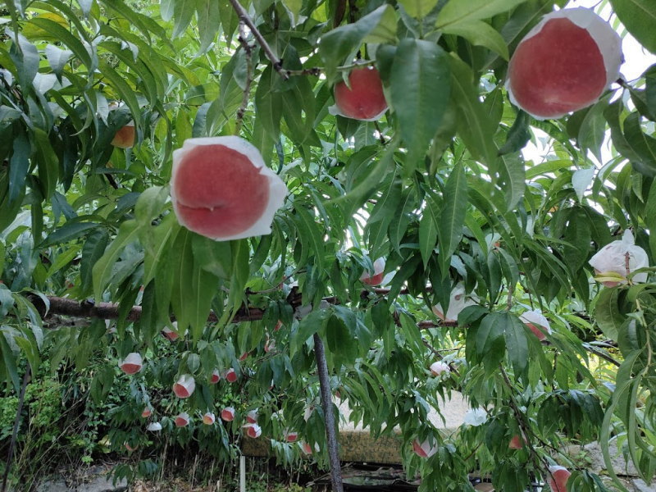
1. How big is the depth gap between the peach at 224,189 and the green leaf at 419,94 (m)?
0.130
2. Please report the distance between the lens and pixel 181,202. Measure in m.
0.628
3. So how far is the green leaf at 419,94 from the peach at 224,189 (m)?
0.209
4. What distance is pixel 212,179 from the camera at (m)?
0.635
